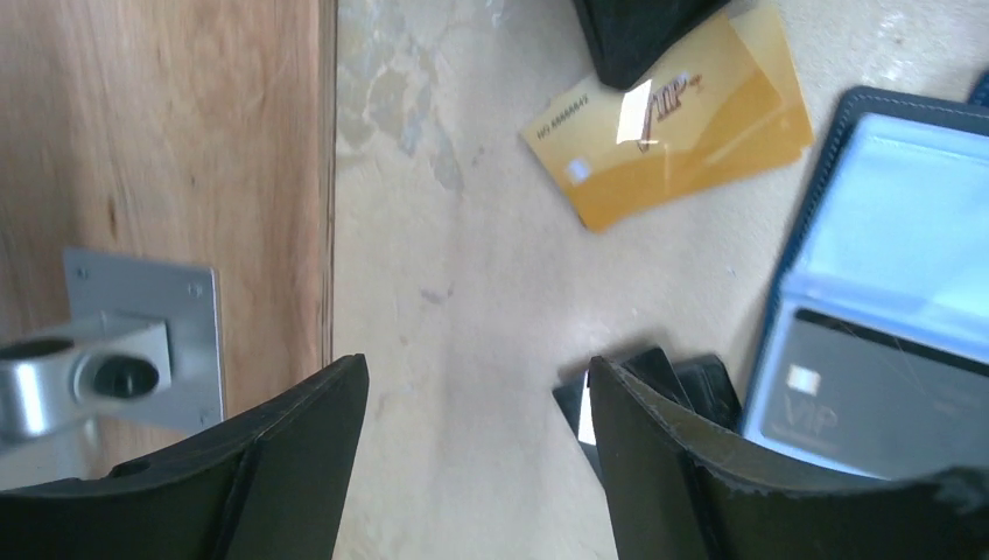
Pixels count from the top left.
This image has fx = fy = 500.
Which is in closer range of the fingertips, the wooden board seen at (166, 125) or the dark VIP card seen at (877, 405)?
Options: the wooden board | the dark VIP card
the dark VIP card
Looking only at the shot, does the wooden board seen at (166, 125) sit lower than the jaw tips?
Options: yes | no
no
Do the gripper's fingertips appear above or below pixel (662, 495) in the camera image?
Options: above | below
above
